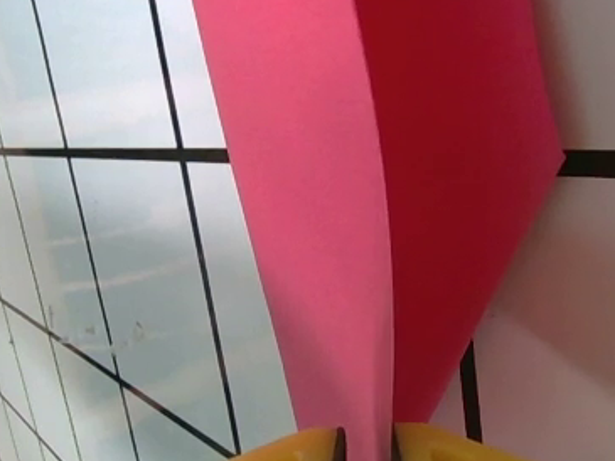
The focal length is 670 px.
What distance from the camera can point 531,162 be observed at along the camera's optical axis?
9.3 centimetres

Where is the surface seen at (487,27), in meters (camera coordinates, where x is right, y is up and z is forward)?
(0.025, 0.028, 0.089)

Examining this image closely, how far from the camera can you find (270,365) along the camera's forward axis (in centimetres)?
18.4

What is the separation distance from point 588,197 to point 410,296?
30 millimetres

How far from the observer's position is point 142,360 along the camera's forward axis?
26.5 centimetres

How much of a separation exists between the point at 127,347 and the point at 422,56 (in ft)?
0.716

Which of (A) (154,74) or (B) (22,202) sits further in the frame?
(B) (22,202)

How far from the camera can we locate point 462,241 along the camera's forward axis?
0.094 meters

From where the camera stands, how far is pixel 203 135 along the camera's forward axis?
181mm

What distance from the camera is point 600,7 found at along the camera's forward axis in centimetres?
8.6

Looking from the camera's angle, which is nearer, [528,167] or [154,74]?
[528,167]

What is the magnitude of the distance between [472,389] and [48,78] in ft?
0.706

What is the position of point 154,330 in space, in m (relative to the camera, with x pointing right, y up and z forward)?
(-0.055, -0.036, 0.247)

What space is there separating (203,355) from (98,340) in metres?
0.106

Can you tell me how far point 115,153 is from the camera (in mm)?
233

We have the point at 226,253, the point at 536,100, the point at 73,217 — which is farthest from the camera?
the point at 73,217

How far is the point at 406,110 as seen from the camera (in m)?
0.090

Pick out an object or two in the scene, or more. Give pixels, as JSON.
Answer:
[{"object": "folded paper", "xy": [369, 56]}]
